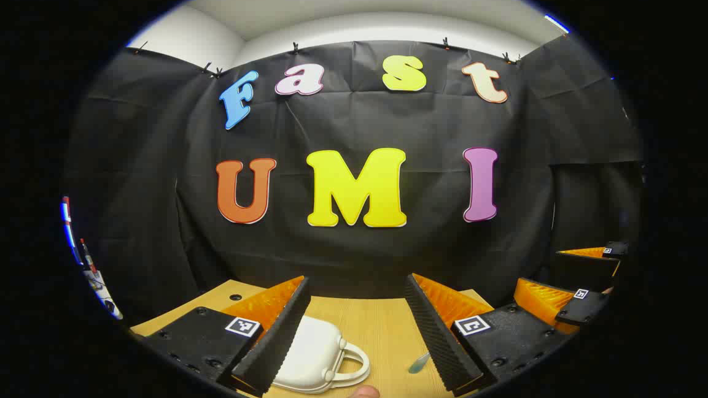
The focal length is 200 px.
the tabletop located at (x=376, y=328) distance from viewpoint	45.8 cm
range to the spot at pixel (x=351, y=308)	57.0 cm
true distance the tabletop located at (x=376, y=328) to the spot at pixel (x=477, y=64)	122.9 cm
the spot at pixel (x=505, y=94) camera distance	53.1 cm
